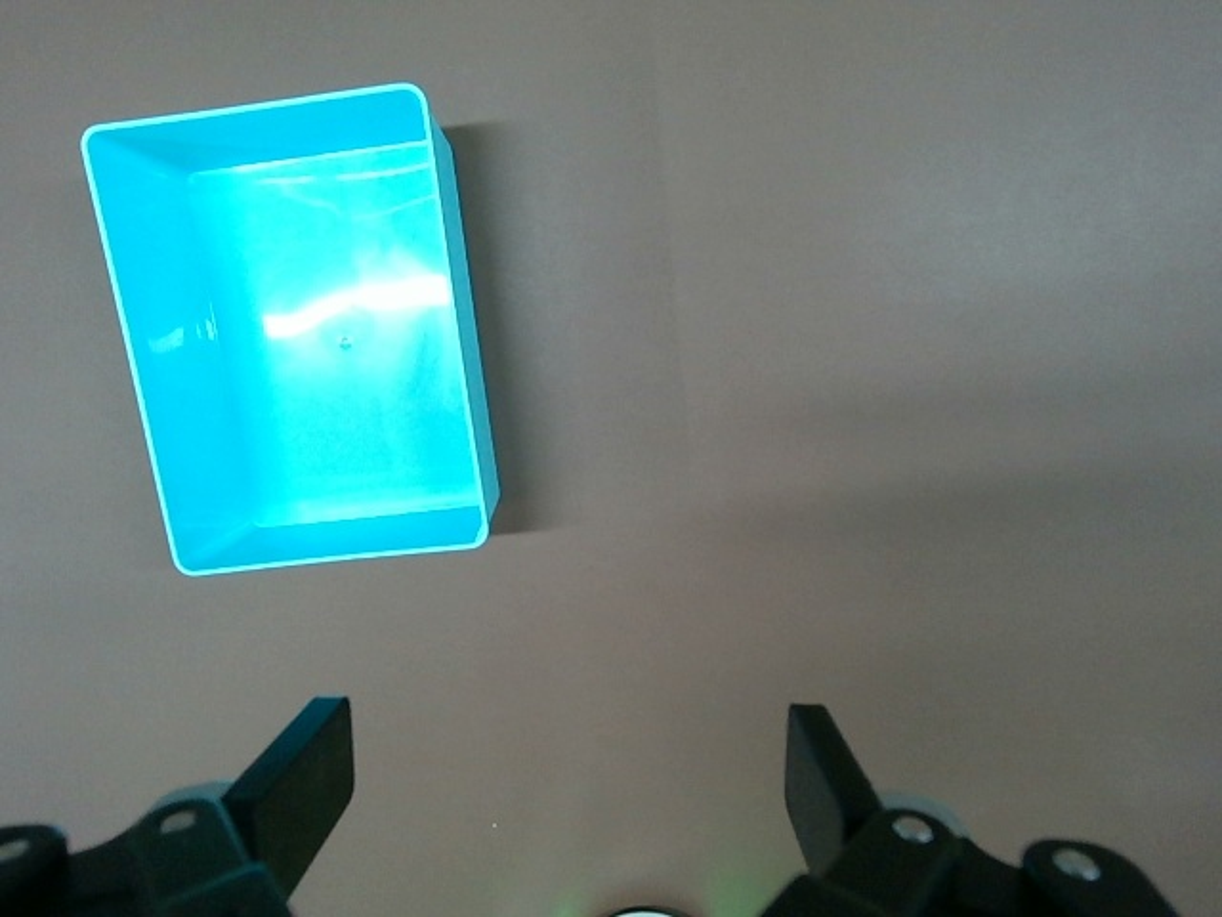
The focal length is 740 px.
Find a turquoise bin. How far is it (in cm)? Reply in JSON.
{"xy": [287, 253], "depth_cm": 60.7}
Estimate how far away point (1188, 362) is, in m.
0.601
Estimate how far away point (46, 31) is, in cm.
58.1
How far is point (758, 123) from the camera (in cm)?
57.9
